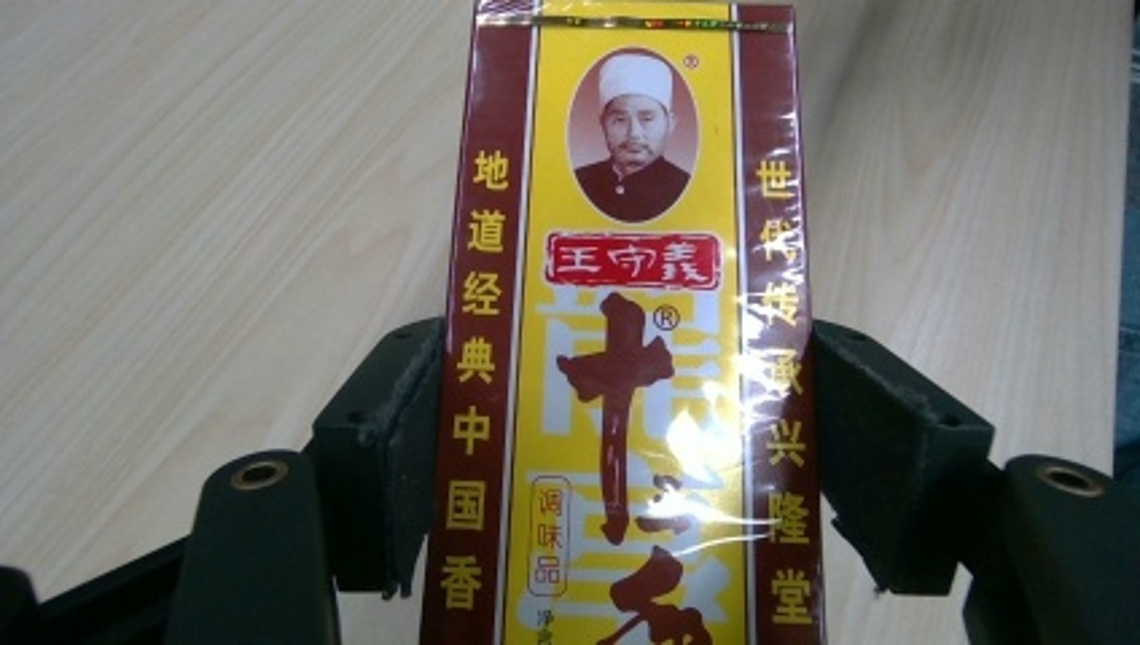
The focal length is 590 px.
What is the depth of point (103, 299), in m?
0.213
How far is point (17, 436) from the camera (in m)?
0.191
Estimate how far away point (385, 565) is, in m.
0.067
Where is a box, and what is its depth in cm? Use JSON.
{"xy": [625, 270], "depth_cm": 8.4}
